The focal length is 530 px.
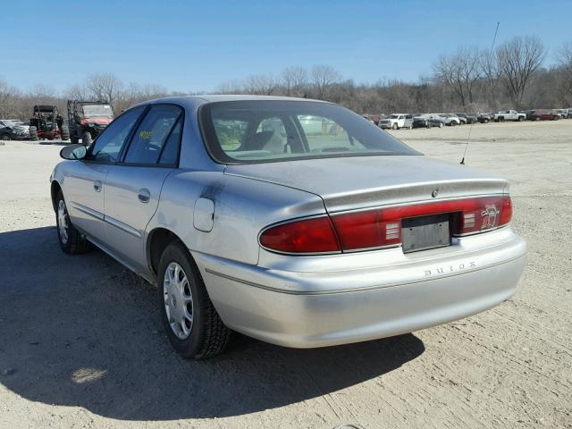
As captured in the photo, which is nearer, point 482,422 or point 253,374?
point 482,422

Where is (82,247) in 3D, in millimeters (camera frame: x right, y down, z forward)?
(-2077, 333, 5398)

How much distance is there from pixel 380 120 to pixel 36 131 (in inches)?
1431

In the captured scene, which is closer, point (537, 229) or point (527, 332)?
point (527, 332)

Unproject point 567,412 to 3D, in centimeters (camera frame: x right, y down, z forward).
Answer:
(136, 96, 255)

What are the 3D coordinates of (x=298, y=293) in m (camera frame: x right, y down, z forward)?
(0.05, 0.35, 2.32)

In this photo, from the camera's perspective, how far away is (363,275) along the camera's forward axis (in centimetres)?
239

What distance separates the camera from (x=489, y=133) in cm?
3878

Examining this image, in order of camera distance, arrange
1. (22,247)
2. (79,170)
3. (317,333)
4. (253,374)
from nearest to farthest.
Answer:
(317,333) → (253,374) → (79,170) → (22,247)

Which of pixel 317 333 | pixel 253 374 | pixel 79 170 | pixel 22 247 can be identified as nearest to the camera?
pixel 317 333

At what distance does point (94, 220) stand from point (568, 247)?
4667 mm

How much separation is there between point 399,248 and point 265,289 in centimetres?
67

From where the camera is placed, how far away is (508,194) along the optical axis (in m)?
3.04

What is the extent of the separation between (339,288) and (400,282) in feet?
1.03

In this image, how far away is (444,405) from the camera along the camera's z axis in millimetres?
2617

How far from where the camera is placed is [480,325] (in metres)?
3.56

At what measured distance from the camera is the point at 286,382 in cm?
287

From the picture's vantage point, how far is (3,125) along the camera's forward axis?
3972 cm

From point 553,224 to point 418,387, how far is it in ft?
15.2

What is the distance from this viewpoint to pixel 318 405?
263 centimetres

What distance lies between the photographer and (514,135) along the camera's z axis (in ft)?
114

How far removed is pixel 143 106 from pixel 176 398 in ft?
7.65

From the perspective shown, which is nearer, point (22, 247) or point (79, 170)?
point (79, 170)
